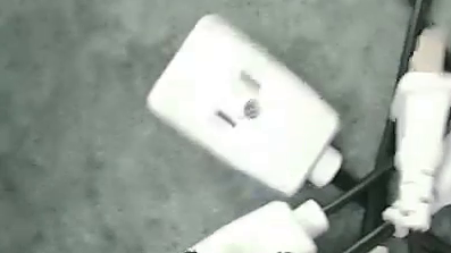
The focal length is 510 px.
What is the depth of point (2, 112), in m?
0.174
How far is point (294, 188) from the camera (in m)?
0.147
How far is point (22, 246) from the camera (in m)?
0.171
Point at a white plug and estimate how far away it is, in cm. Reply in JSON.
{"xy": [223, 91], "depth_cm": 14.7}
